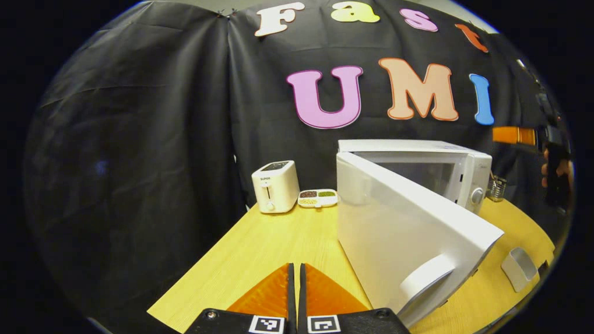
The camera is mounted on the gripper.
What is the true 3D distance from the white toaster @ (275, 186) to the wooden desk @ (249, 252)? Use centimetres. roughly 23.8 centimetres
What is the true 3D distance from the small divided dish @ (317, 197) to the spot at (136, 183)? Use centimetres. roughly 60.6 centimetres
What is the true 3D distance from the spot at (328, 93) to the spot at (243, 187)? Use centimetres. roughly 58.0 centimetres
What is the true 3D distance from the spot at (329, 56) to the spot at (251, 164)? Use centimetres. roughly 61.7 centimetres
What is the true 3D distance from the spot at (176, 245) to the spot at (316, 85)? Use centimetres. roughly 85.7 centimetres
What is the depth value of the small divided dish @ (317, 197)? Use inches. roughly 24.7 inches
